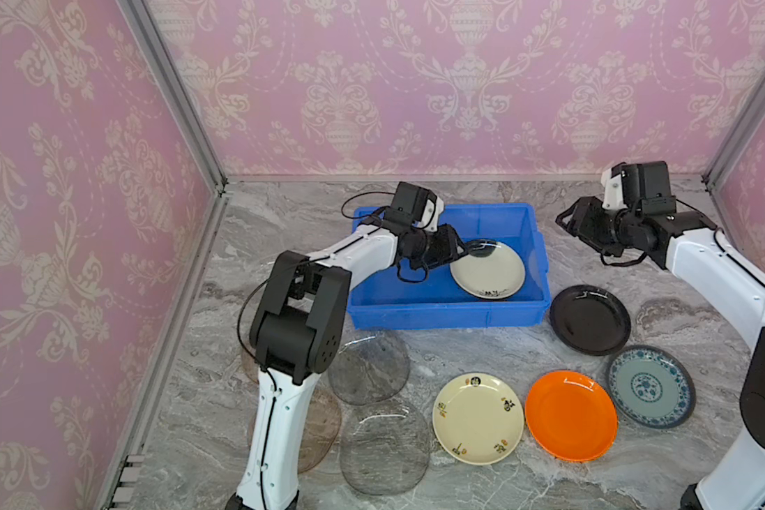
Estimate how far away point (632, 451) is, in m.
0.85
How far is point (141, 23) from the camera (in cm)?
94.3
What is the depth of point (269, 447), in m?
0.63
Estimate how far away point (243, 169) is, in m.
1.27
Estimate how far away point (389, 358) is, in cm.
95.2
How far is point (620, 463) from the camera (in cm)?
83.2
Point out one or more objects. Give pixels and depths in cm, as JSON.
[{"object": "blue floral patterned plate", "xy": [650, 386], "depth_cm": 91.0}, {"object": "black round plate", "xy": [591, 320], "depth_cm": 96.4}, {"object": "orange round plate", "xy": [571, 417], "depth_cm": 86.5}, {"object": "cream plate with flowers", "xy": [478, 418], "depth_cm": 87.3}]
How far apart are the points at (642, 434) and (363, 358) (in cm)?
49.7
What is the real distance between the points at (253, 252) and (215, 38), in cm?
43.4
